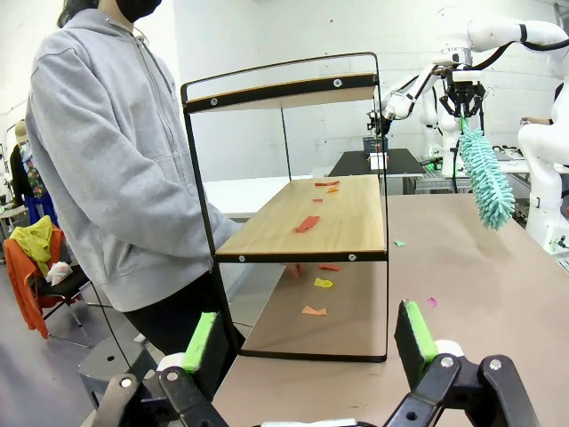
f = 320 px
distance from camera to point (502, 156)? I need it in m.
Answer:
2.028 metres
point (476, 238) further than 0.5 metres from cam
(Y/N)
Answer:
Y
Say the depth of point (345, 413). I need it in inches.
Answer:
12.1 inches
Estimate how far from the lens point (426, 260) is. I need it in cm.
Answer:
61.8 centimetres
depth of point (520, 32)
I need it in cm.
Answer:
55.9 centimetres
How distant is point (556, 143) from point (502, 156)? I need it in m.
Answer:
1.651 metres
